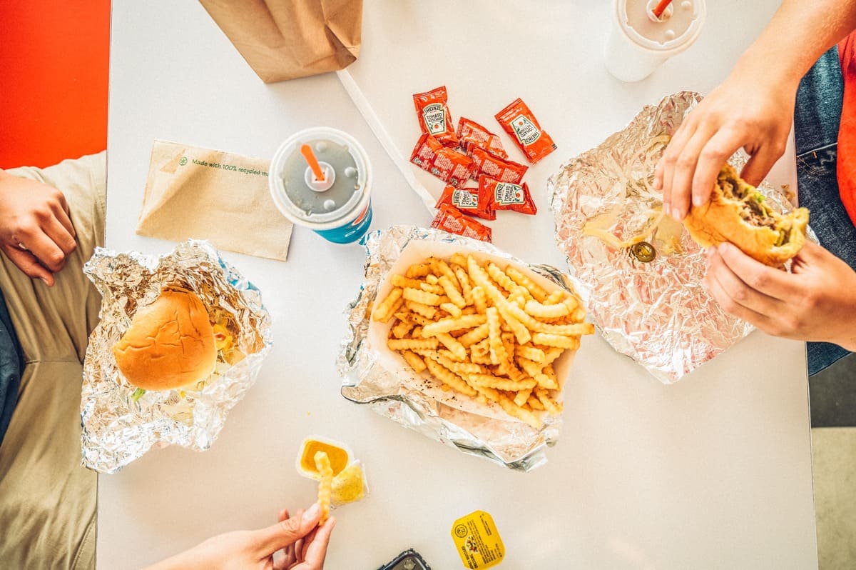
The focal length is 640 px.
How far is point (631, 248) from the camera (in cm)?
74.6
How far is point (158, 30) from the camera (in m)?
0.780
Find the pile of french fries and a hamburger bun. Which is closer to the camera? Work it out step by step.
Pile of french fries: pixel (484, 331), depth ≈ 64.7 cm
Hamburger bun: pixel (746, 222), depth ≈ 58.6 cm
Compare the depths: 58.6 < 64.7
Closer: hamburger bun
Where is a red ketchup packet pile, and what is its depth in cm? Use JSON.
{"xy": [476, 162], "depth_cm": 75.7}
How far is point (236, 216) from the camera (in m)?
0.759
